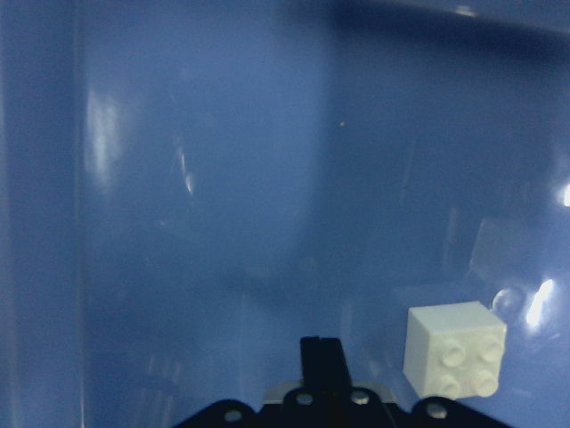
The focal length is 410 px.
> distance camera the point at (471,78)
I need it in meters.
I'd estimate 0.149 m.
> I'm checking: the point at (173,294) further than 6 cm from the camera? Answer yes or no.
yes
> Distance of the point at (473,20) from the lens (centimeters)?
It's roughly 14.3 cm from the lens.
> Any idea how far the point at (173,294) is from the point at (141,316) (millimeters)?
Just about 14 mm.
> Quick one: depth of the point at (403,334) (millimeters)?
Close to 175 mm.
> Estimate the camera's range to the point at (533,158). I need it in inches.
Somewhere near 6.4 in.
